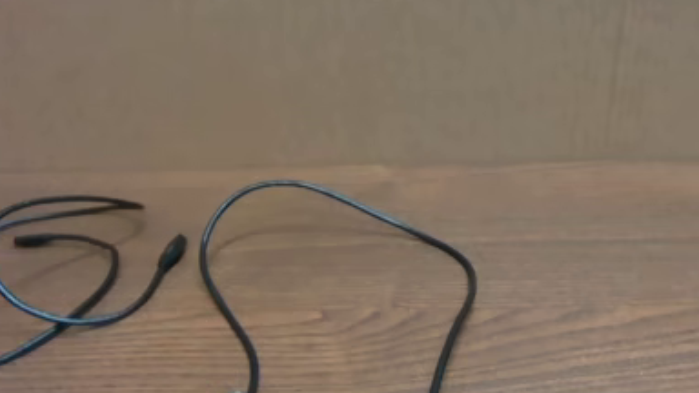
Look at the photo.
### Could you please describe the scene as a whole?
Dark, thin cabling is spread in loose curves over a wood-grain surface, with connector ends visible on the left. A large arch of cable rises near the middle and runs out of view at the bottom. Behind the surface is a plain, brownish upright backdrop.

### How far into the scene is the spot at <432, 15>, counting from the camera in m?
0.562 metres

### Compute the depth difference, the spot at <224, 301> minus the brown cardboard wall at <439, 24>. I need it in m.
-0.133 metres

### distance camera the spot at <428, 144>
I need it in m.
0.616 metres

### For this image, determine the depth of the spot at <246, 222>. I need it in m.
0.537 metres

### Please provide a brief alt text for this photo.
Dark cables lie on a brown wood-grain surface in front of a plain brownish backdrop.

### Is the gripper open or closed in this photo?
This cannot be determined, as no part of the gripper is visible in the photo.

